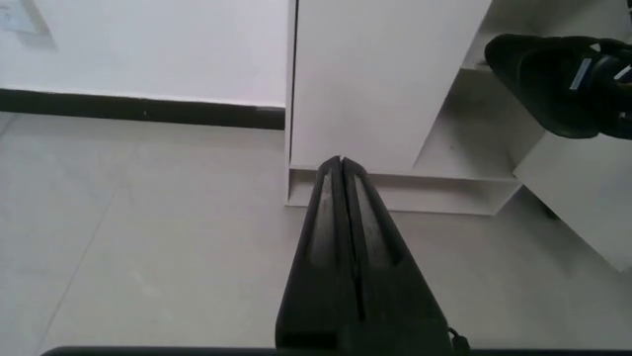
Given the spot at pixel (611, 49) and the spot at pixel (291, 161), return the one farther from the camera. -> spot at pixel (291, 161)
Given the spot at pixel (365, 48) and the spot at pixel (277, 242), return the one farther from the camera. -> spot at pixel (277, 242)
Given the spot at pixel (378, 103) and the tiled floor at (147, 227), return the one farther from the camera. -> tiled floor at (147, 227)
